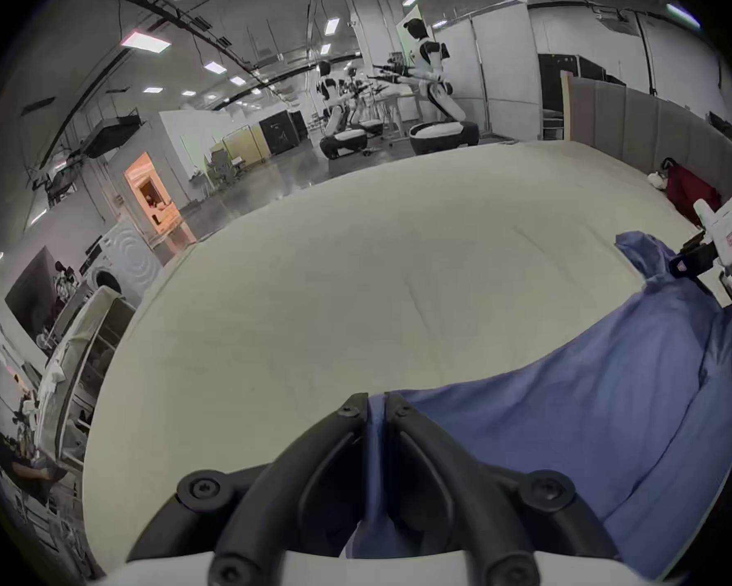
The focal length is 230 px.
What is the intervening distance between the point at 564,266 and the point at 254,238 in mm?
675

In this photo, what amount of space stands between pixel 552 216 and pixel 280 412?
52.0cm

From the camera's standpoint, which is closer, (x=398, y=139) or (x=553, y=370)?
(x=553, y=370)

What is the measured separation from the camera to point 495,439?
127 mm

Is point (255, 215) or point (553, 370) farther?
point (255, 215)

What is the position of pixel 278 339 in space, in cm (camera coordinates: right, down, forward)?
(-11.7, 6.2, 29.2)

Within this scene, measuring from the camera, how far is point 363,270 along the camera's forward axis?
34.6 cm

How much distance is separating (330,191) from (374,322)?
54.6cm

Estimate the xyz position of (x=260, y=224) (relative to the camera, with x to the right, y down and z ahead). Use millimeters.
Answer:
(-319, -207, 644)

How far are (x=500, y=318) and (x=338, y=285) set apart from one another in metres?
0.22

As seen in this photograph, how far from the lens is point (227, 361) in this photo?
28.7cm

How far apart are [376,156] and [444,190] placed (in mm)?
2712

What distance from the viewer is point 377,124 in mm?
3668

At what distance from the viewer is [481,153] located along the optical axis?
655 millimetres

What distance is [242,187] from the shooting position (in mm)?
4270

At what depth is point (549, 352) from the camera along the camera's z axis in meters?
0.18

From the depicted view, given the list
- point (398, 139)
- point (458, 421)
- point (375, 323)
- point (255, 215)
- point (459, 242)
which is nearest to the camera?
point (458, 421)

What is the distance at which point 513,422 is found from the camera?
0.13 meters

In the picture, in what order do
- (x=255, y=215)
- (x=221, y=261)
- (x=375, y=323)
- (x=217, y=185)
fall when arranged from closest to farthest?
(x=375, y=323), (x=221, y=261), (x=255, y=215), (x=217, y=185)

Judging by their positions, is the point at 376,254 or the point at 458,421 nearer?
the point at 458,421

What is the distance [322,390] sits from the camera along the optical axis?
0.23 meters

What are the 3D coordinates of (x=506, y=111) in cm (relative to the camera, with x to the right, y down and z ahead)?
(169.0, -223.8, 193.2)

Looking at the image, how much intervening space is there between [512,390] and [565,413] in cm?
5.2
